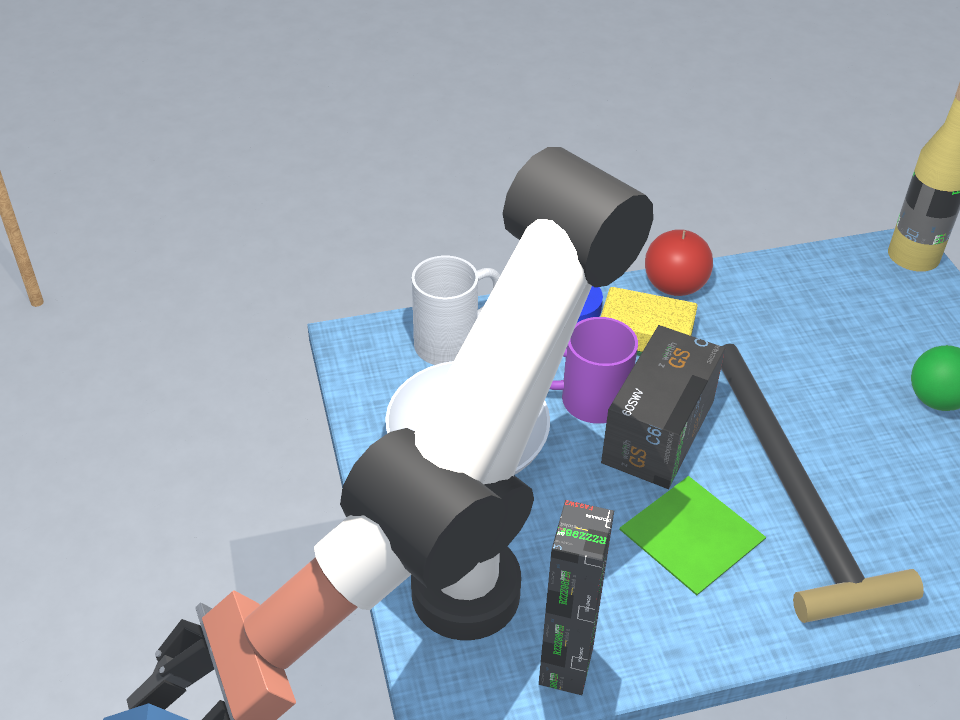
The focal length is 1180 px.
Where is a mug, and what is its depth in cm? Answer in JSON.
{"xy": [445, 314], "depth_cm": 119.6}
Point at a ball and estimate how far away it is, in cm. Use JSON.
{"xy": [938, 378], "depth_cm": 117.2}
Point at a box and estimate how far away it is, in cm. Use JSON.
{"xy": [662, 406], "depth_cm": 110.4}
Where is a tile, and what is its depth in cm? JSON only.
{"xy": [692, 534], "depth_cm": 109.4}
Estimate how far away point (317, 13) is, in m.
3.597
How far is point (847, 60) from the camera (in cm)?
344.8
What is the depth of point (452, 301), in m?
1.185
